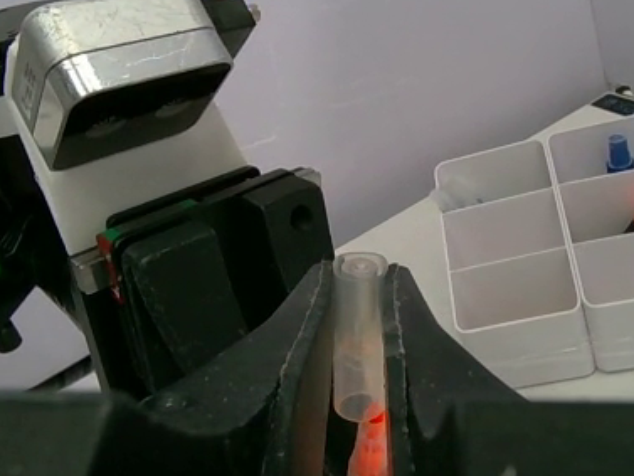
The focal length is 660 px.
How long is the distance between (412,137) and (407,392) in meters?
0.75

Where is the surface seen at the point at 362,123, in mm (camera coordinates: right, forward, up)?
(55, 775, 135)

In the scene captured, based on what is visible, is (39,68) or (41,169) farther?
(41,169)

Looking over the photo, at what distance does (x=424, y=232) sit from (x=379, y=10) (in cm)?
25.4

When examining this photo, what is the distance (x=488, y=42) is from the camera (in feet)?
2.58

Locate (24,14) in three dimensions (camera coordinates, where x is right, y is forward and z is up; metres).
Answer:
(-0.100, 0.234, 0.077)

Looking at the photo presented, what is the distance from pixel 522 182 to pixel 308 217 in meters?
0.40

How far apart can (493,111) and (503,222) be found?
0.34m

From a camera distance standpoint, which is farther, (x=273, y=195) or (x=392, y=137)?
(x=392, y=137)

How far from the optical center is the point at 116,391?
0.20 meters

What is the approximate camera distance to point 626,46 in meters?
0.79

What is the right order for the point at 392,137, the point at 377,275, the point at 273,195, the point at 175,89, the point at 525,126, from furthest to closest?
1. the point at 525,126
2. the point at 392,137
3. the point at 273,195
4. the point at 175,89
5. the point at 377,275

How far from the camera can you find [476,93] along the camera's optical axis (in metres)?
0.81

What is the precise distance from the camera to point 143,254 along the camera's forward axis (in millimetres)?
167

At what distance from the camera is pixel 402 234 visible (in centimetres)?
74.5

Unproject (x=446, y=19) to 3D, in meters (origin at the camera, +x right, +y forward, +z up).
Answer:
(0.153, 0.756, 0.258)

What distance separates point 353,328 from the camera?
145mm

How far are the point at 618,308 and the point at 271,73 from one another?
441 mm

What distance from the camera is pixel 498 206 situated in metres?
0.52

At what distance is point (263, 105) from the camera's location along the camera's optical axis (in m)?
0.73

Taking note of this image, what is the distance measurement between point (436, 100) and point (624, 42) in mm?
258

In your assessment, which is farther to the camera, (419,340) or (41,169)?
(41,169)

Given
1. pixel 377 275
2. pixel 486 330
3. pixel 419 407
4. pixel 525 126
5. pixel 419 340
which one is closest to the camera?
pixel 419 407
